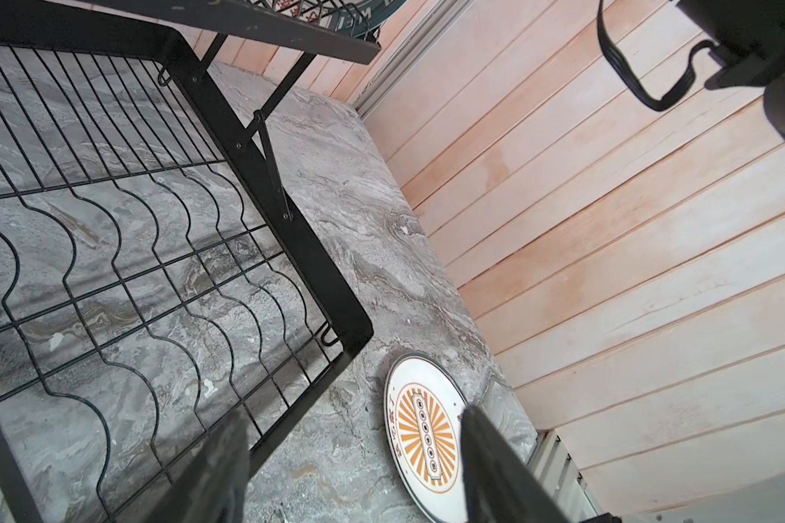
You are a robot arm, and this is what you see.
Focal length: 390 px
### So is the sunburst plate at (422, 438) left of the fingers, or right of them?
The answer is right.

### What's the depth of the sunburst plate at (422, 438) in this frame?
It's roughly 46.1cm from the lens.

### Is moving up or moving down in the wrist cam view what aims the gripper at the sunburst plate at (422, 438)?
Go down.

